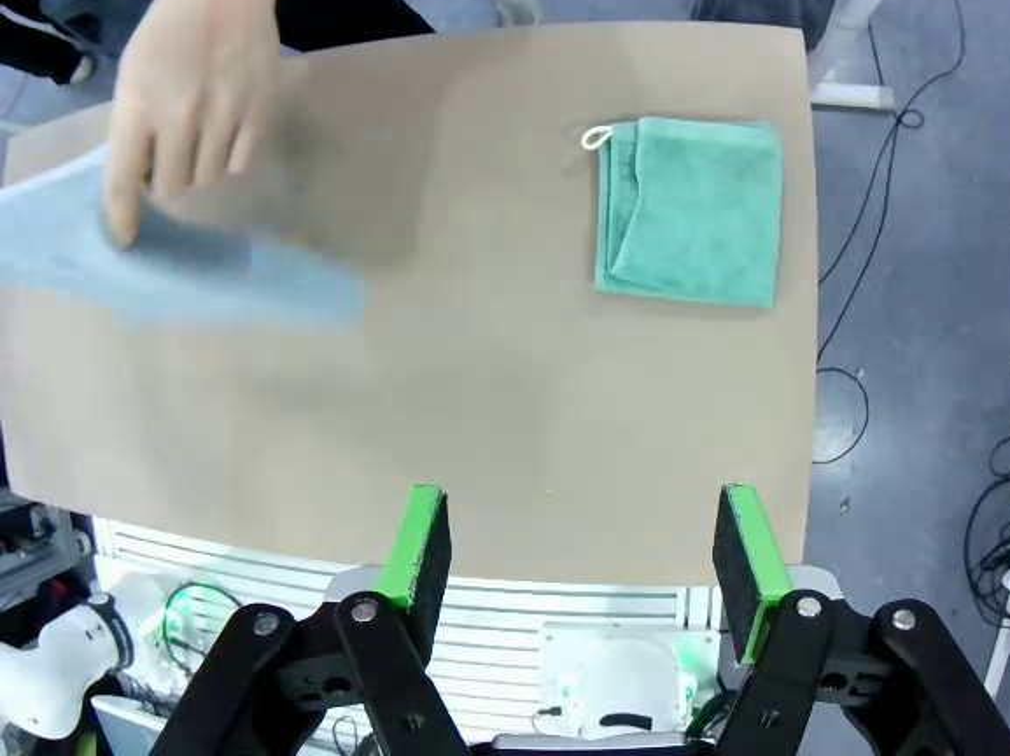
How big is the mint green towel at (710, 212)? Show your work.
True size ≈ 17.6 cm
Edges: (600, 207), (780, 216)
Apparent size = √((780 - 600)² + (216 - 207)²) = 180 px
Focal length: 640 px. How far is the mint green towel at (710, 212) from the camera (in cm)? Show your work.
Depth = focal length · true size / apparent size = 640 · 17.6 / 180 = 62.6 cm
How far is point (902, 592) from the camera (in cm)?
148.8
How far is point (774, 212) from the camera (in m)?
0.582
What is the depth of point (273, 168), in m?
0.664
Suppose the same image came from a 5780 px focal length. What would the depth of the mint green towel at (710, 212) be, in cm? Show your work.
Depth = focal length · true size / apparent size = 5780 · 17.6 / 180 = 565.2 cm
